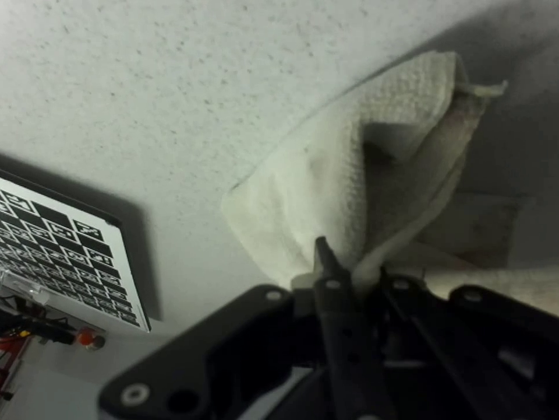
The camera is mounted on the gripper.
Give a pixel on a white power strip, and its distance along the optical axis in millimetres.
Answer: I can't answer that: there isn't a white power strip in the photo.
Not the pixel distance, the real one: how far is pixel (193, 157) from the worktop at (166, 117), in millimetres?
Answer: Around 31 millimeters.
